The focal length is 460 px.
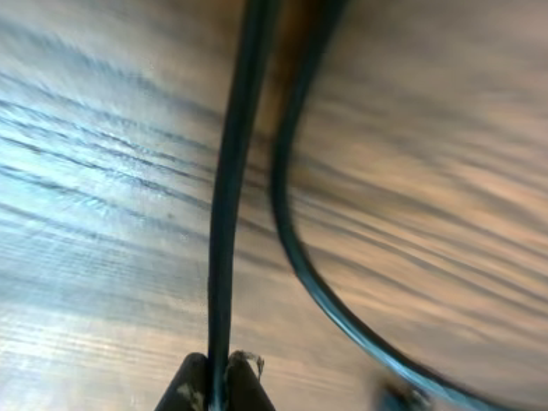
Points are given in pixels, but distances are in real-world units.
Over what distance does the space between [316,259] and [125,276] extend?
5.1cm

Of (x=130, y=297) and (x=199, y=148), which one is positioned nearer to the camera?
(x=199, y=148)

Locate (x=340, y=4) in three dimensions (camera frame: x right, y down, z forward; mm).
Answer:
(11, -34, 80)

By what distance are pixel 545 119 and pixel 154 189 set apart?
0.283ft

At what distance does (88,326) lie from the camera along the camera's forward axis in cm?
12.9

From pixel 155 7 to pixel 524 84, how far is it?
7.4 centimetres

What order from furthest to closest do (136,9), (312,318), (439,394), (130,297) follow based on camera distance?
(439,394), (312,318), (130,297), (136,9)

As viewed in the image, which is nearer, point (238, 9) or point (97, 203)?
point (238, 9)

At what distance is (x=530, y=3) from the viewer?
0.09 meters

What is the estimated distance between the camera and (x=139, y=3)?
0.242 ft

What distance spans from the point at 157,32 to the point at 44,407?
0.15m

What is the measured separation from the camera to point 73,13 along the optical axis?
0.237 feet

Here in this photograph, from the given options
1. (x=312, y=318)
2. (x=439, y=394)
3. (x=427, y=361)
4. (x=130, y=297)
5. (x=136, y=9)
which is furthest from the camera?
(x=439, y=394)

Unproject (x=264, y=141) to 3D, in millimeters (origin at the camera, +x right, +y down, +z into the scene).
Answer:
(-2, -13, 97)

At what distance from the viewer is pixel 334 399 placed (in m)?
0.18

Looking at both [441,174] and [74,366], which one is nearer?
[441,174]

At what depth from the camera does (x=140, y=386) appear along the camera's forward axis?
157 mm

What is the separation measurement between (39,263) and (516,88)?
0.378 ft

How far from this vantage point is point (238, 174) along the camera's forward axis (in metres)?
0.10

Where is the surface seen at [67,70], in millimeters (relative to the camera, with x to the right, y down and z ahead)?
(-37, -24, 78)

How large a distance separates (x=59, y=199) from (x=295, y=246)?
59 mm

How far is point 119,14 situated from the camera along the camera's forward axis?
0.243 feet

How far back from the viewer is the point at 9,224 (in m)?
0.10
